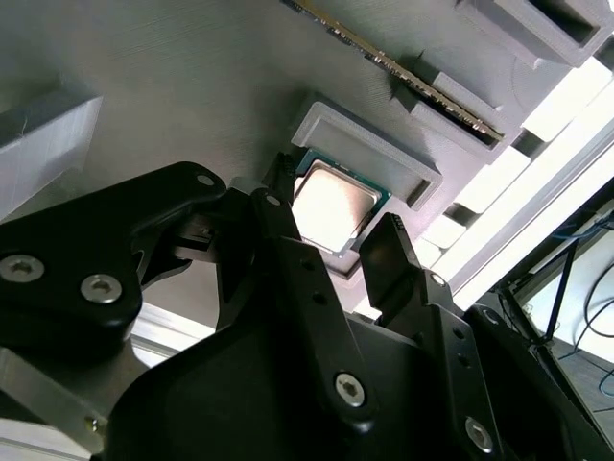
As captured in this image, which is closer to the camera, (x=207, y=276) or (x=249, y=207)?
(x=249, y=207)

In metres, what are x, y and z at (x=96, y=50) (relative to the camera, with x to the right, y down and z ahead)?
(-0.073, -0.061, 0.130)

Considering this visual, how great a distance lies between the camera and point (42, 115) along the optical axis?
0.12 meters

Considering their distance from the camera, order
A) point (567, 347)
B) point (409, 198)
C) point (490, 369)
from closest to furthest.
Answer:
point (490, 369) → point (409, 198) → point (567, 347)

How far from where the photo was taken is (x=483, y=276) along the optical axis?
0.19 meters

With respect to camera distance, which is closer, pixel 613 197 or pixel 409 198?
pixel 409 198

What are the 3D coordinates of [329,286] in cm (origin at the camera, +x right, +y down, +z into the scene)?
(0.5, 1.3, 8.6)

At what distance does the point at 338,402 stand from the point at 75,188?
0.492 ft

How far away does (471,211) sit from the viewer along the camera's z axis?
17.5 cm

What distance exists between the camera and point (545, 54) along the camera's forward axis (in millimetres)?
118

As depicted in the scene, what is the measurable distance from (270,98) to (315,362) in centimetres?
10.3

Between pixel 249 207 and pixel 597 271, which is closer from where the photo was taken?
pixel 249 207

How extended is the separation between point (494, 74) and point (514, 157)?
0.04 m

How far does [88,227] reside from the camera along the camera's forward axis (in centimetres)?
7.6

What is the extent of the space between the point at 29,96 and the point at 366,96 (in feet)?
0.41

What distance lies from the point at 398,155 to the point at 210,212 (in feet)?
0.24

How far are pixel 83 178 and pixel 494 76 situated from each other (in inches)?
6.50

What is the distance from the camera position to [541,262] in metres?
0.96

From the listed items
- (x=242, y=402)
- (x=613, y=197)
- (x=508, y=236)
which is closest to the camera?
(x=242, y=402)

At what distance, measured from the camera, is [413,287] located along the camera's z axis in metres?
0.12

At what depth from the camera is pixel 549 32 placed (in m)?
0.11

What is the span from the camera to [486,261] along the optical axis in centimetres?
19.0

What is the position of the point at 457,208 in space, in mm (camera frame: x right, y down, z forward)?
(70, -8, 174)
